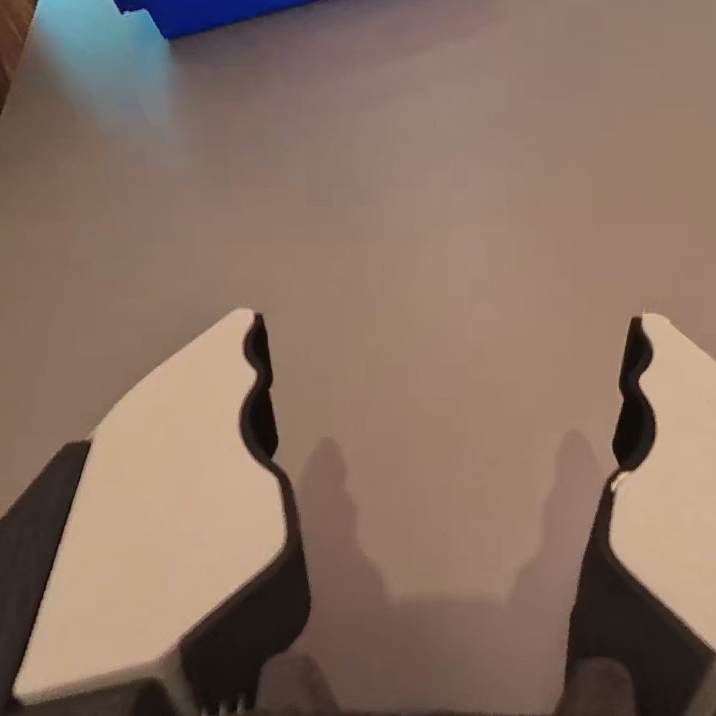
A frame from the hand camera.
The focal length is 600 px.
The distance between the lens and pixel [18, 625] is 7.0 centimeters.
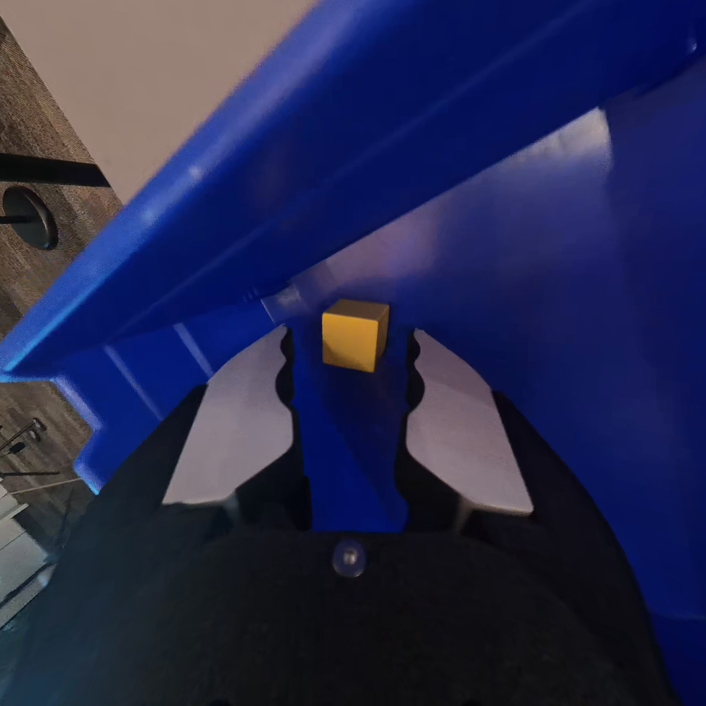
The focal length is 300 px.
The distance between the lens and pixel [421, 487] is 7.0 centimeters.
